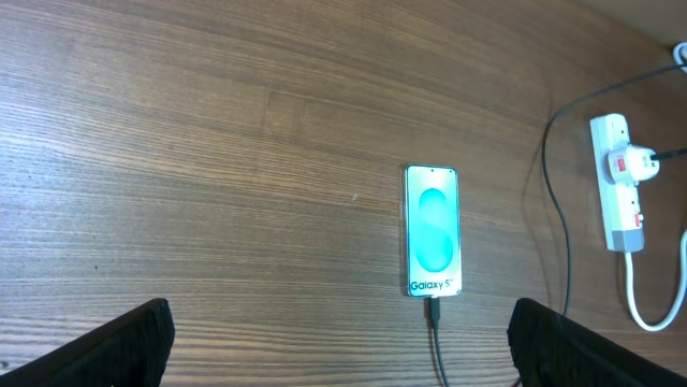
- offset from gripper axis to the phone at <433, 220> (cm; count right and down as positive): [10.1, 12.8]
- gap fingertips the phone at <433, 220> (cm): 31.5
